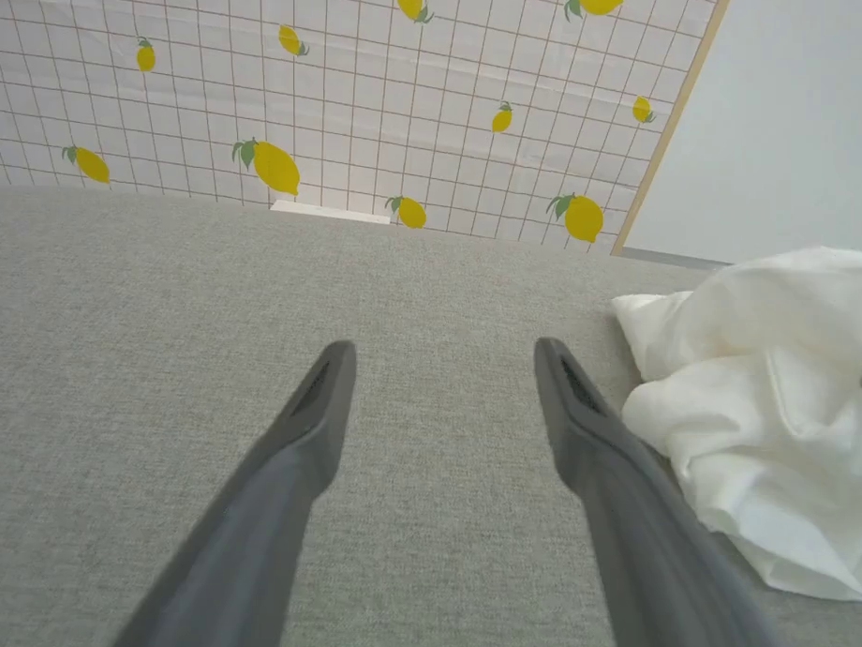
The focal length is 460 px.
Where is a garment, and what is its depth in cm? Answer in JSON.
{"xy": [832, 399], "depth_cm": 15.5}
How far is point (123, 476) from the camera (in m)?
0.162
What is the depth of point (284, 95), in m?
0.750
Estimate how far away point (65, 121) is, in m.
0.765
